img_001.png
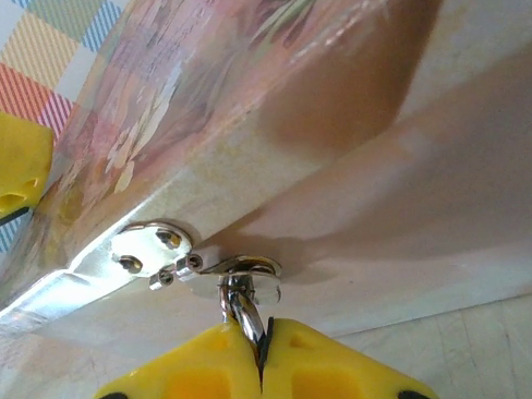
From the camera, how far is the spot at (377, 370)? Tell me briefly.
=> Looks like 7.1 cm.
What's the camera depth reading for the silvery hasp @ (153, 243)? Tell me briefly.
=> 7.5 cm, roughly.
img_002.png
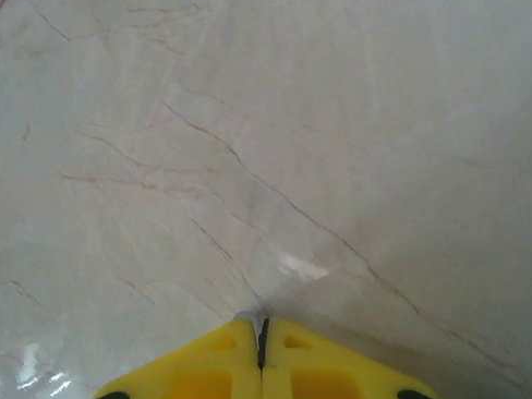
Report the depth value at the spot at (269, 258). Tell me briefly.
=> Approximately 10.0 cm.
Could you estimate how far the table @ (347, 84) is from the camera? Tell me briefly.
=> 8.3 cm or so.
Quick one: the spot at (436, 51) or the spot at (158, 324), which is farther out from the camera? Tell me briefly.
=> The spot at (158, 324).
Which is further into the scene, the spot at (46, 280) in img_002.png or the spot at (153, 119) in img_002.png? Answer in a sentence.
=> The spot at (46, 280) in img_002.png is farther.
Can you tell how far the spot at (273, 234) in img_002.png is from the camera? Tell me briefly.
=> 9.8 cm.
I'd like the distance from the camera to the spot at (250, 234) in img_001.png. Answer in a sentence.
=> The camera is 7.8 cm from the spot at (250, 234) in img_001.png.
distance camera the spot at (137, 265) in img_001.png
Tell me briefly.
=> Estimated at 8.1 cm.
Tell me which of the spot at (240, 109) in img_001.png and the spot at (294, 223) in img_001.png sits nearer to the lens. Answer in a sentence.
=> The spot at (240, 109) in img_001.png is nearer the lens.
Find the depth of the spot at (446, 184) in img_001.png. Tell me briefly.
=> About 6.2 cm from the camera.
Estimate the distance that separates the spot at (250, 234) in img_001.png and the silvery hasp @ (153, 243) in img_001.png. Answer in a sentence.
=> It comes to 1.7 cm.
